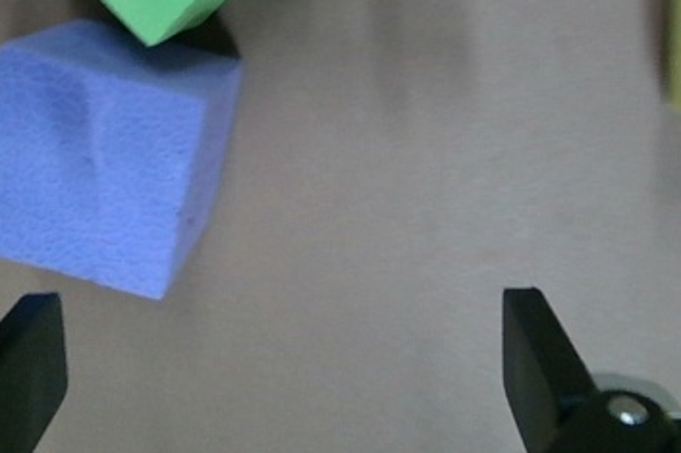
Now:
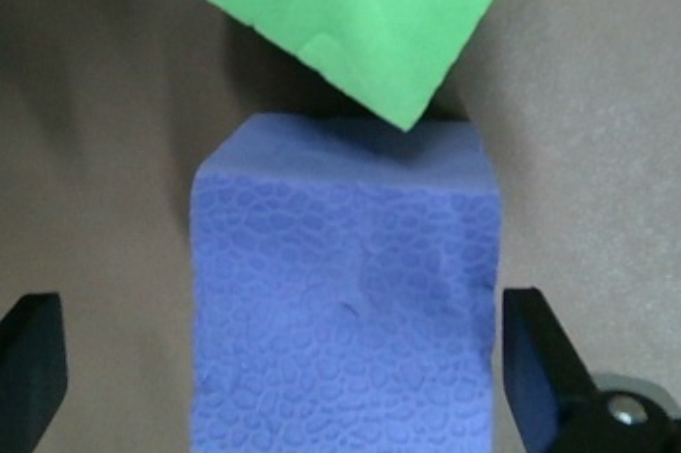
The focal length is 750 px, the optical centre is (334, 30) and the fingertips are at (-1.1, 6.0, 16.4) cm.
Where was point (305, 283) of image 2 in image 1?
[61, 138]
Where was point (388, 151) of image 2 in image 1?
[156, 62]
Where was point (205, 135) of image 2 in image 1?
[39, 29]
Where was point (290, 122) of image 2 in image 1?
[101, 30]
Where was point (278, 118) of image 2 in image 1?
[94, 26]
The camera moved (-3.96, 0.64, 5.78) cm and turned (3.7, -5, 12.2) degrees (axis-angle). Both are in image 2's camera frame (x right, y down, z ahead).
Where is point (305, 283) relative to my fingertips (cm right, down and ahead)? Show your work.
Match in image 1: (61, 138)
Lens distortion: small
Without the rotation = (61, 138) rotated by (-3.7, 5, -12.2) degrees = (163, 232)
Parallax in x = 163 - 305 = -142 px
Pixels from centre = 163 - 334 = -171 px
Depth = (focal length * move right - pixels from centre * move ahead) / parallax = (750 * (-3.96) - (-171) * 5.78) / (-142) = (-2970 - (-988.38)) / (-142) = -1981.62 / (-142) = 14.0 cm
Right of the camera = (x - centre x) * depth / focal length = (305 - 334) * 14.0 / 750 = -0.5 cm
Down from the camera = (y - centre y) * depth / focal length = (283 - 30) * 14.0 / 750 = 4.7 cm
From the fingertips = (right, down, depth) - fingertips = (-0.5, 4.7, 14.0) - (-1.1, 6.0, 16.4) = (0.6, -1.3, -2.4) cm
Would closing now pinch that exact spot? maybe
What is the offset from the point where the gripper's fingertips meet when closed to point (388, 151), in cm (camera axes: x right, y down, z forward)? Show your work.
Match in image 1: (156, 62)
Lens distortion: small
Without the rotation = (156, 62) rotated by (-3.7, 5, -12.2) degrees = (238, 139)
Parallax in x = 238 - 388 = -150 px
Pixels from centre = 238 - 334 = -96 px
Depth = (focal length * move right - pixels from centre * move ahead) / parallax = (750 * (-3.96) - (-96) * 5.78) / (-150) = (-2970 - (-554.88)) / (-150) = -2415.12 / (-150) = 16.1 cm
Right of the camera = (x - centre x) * depth / focal length = (388 - 334) * 16.1 / 750 = 1.2 cm
Down from the camera = (y - centre y) * depth / focal length = (151 - 30) * 16.1 / 750 = 2.6 cm
From the fingertips = (right, down, depth) - fingertips = (1.2, 2.6, 16.1) - (-1.1, 6.0, 16.4) = (2.3, -3.4, -0.3) cm
Would closing now pinch that exact spot? no
